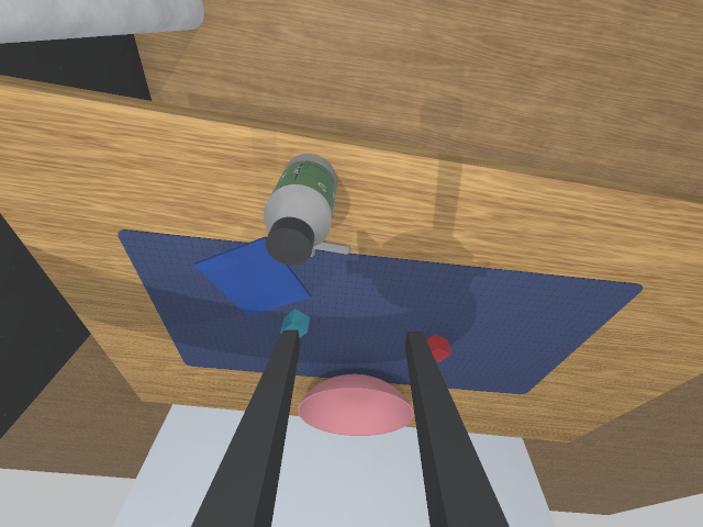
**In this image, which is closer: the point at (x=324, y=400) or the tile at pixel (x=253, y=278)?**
the tile at pixel (x=253, y=278)

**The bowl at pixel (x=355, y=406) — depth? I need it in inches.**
21.3in

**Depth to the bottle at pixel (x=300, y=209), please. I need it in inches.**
7.4in

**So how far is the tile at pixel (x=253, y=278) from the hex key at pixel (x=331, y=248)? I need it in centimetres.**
10.7cm

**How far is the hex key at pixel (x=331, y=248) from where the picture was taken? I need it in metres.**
0.297m

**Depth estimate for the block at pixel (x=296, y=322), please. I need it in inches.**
14.3in

